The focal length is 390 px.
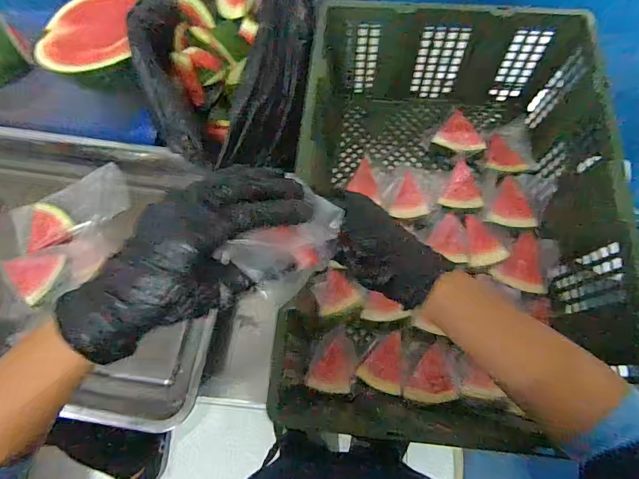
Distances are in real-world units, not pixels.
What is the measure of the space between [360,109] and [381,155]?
99mm

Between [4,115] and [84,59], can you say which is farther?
[4,115]

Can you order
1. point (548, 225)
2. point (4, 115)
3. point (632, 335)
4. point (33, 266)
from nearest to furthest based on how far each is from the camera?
point (632, 335)
point (548, 225)
point (33, 266)
point (4, 115)

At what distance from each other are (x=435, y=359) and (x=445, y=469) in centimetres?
17.1

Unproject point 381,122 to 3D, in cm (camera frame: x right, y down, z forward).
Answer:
(10.9, -20.4, 68.3)

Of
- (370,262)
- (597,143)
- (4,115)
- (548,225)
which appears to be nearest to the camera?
(370,262)

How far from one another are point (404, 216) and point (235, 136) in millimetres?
264

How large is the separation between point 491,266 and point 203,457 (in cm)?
110.7

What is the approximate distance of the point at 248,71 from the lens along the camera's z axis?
499mm

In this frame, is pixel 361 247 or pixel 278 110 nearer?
pixel 361 247

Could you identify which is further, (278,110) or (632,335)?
(278,110)

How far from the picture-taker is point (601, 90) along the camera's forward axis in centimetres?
48.9

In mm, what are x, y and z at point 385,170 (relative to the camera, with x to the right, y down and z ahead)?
(110, -115, 651)

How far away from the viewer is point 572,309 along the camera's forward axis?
497mm

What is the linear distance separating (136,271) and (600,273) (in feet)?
1.618

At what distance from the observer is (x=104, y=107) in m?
0.809

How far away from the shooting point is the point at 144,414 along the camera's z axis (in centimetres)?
48.8

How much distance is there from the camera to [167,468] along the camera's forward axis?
1.212 meters

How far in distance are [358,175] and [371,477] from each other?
16.42 inches

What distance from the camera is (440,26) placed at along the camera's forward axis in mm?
570

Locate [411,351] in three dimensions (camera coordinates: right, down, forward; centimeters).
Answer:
(12.2, 14.9, 52.1)

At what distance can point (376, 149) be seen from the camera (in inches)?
26.15

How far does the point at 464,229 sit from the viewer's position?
581 millimetres
